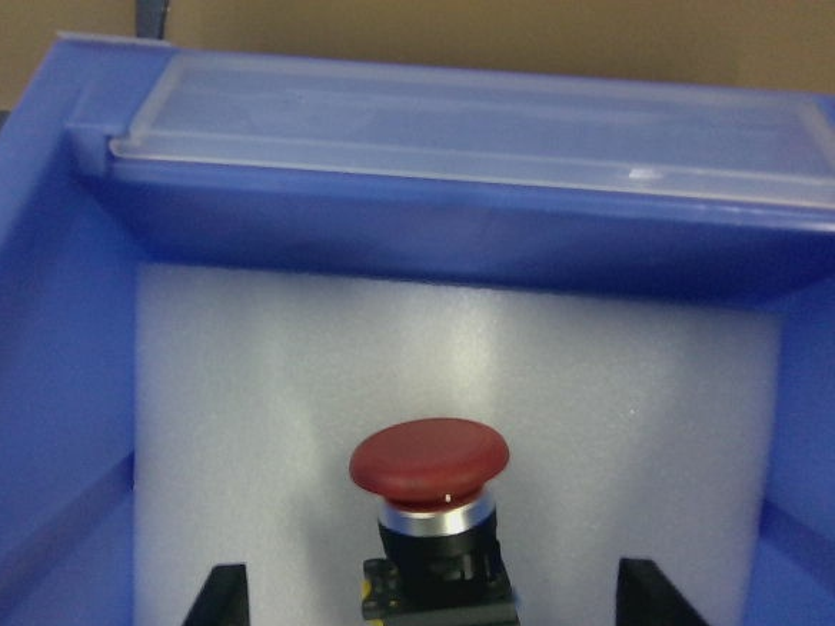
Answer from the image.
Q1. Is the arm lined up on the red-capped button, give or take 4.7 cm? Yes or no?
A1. yes

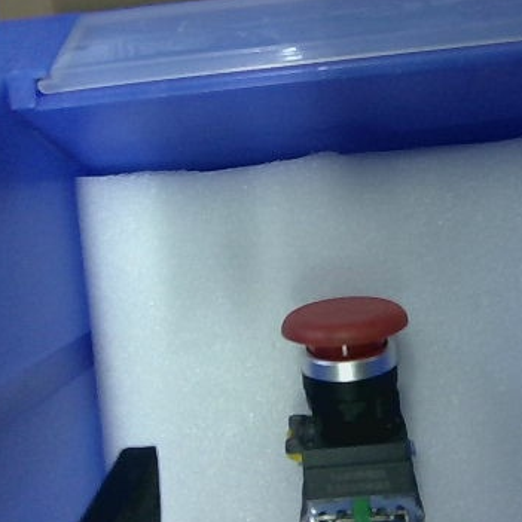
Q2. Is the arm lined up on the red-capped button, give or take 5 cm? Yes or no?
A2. yes

